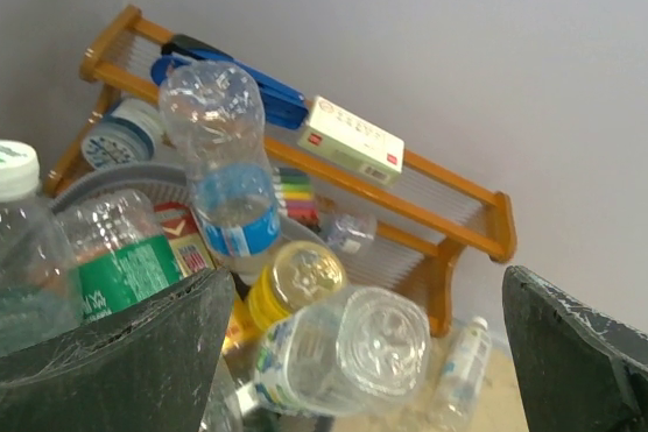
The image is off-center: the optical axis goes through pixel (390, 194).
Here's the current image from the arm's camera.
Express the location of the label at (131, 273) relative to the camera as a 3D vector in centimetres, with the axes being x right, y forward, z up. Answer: -15.7, 30.3, -4.8
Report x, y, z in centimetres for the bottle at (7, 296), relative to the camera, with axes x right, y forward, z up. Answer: -20.0, 25.9, -5.3
